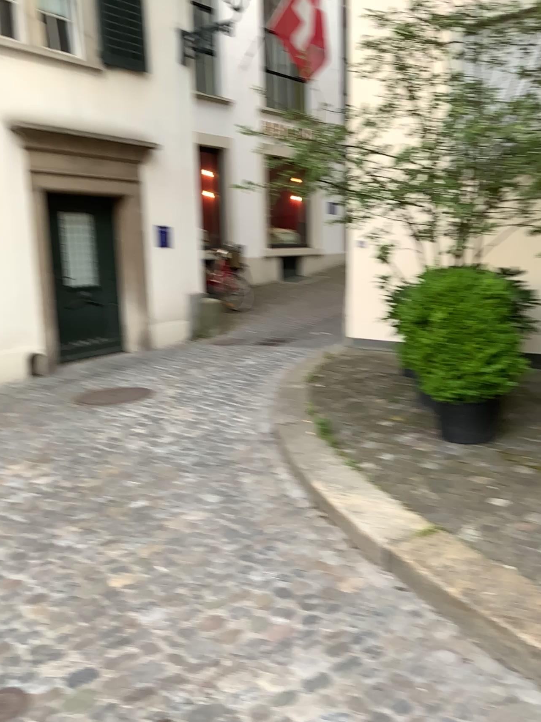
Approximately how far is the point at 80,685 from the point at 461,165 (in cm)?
305

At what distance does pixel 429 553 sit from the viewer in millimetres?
2881

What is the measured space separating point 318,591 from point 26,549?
4.69ft

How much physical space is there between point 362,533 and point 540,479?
1054 mm

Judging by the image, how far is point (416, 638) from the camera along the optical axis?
248 centimetres

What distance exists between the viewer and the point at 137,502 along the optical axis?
148 inches

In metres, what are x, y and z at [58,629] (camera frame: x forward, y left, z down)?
(2.57, 0.80, 1.01)

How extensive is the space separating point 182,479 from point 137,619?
151 centimetres

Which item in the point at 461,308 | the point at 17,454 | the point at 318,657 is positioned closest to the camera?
the point at 318,657

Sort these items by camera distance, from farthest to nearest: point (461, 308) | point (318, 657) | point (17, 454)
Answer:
point (17, 454), point (461, 308), point (318, 657)

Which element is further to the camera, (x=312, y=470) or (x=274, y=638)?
(x=312, y=470)

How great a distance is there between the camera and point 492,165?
3.70 metres

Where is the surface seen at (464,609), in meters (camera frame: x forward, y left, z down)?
(2.54, -0.73, 0.94)

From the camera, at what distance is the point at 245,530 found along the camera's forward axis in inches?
134

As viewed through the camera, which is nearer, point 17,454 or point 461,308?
point 461,308

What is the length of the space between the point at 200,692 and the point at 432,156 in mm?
2859

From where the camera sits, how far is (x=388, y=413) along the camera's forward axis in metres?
4.85

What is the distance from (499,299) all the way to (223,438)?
2115 mm

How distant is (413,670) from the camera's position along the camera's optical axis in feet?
7.53

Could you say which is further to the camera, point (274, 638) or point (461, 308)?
point (461, 308)

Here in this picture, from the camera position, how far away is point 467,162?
3.64m

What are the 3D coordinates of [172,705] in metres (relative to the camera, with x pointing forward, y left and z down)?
(2.15, 0.31, 1.09)

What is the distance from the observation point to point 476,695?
2173 millimetres
